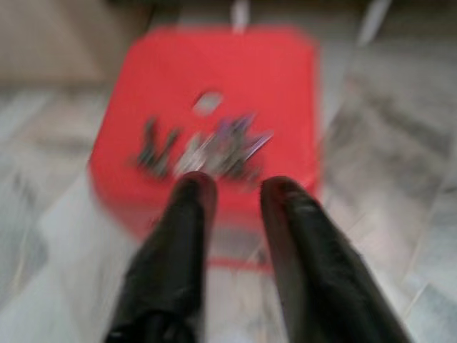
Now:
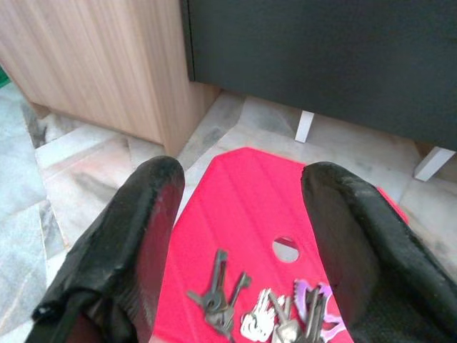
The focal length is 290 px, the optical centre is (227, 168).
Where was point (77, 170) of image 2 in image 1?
[36, 132]
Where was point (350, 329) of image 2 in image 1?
on the gripper
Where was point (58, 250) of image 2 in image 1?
[44, 208]
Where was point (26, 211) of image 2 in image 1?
[0, 185]
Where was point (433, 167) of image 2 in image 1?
[375, 25]
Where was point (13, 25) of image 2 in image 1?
out of view
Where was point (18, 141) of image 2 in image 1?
out of view
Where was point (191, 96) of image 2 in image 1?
[117, 23]
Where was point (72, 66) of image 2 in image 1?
out of view
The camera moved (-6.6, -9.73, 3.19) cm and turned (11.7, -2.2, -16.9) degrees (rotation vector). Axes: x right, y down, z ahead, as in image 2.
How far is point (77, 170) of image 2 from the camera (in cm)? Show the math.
In image 1: (36, 132)
Lens distortion: small
Corrected for the turn = (36, 132) rotated by (-11.7, 2.2, 16.9) degrees = (65, 141)
Shift in y = 141 - 170 = -29 px
Pixels from centre = 141 - 168 = -27 px
Depth = (focal length * move down - pixels from centre * move ahead) / shift = (290 * (-9.73) - (-27) * 3.19) / (-29) = (-2821.7 - (-86.13)) / (-29) = -2735.57 / (-29) = 94.3 cm
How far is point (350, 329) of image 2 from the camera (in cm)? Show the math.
In image 1: it moves with the camera, so can't triangulate
Depth ~ 7.2 cm
